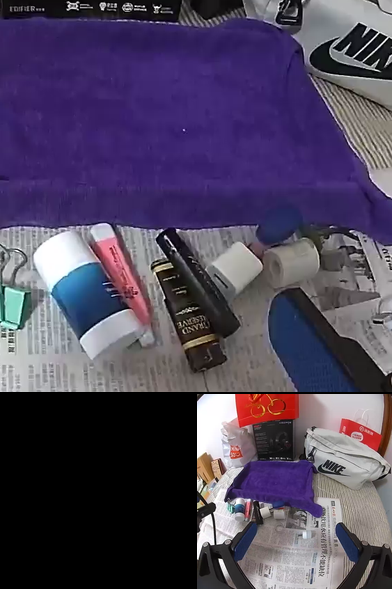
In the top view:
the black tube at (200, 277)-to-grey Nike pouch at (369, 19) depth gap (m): 0.138
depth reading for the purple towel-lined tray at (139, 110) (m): 0.367
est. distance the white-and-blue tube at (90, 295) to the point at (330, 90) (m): 0.371
